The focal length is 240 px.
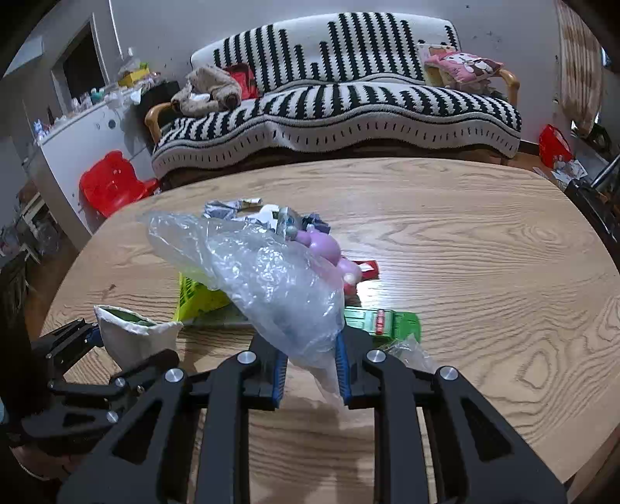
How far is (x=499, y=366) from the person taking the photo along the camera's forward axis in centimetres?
13.9

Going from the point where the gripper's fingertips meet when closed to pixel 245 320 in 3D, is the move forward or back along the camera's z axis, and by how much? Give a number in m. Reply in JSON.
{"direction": "forward", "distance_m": 0.079}

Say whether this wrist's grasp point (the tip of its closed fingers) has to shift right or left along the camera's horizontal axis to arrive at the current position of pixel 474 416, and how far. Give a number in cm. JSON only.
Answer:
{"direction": "right", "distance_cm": 5.0}

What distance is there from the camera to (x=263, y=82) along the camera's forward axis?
1.016 m

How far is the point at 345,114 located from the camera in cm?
69.5

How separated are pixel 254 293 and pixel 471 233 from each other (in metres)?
0.270

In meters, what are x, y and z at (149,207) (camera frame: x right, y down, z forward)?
(-0.371, -0.107, 0.447)

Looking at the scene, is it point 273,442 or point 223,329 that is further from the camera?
point 223,329

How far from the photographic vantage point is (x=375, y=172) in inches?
14.35

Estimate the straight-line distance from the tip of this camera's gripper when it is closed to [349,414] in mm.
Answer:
91

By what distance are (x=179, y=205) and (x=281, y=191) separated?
0.215m

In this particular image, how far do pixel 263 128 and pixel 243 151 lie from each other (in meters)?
0.124

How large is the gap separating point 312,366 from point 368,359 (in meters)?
0.036

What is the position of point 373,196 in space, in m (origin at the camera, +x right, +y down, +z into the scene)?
(0.088, -0.081, 0.321)

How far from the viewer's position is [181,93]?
0.874 metres

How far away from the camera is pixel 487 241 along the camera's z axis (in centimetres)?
23.1

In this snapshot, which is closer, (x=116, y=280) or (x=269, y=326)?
(x=269, y=326)

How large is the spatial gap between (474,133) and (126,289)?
1.077m

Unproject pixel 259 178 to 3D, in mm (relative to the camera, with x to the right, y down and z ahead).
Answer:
(-93, -138, 413)

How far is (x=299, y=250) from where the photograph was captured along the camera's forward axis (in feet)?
0.375

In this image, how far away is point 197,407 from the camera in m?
0.064

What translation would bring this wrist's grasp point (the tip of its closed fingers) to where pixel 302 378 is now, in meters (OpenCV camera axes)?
(-0.008, 0.065, 0.046)

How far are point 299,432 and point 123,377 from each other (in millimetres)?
131

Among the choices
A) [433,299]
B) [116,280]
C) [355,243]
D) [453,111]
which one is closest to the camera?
[433,299]

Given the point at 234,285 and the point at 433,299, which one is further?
the point at 433,299

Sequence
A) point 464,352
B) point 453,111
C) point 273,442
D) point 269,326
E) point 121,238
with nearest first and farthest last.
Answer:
point 269,326 → point 273,442 → point 464,352 → point 121,238 → point 453,111

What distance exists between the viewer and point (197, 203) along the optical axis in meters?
0.398
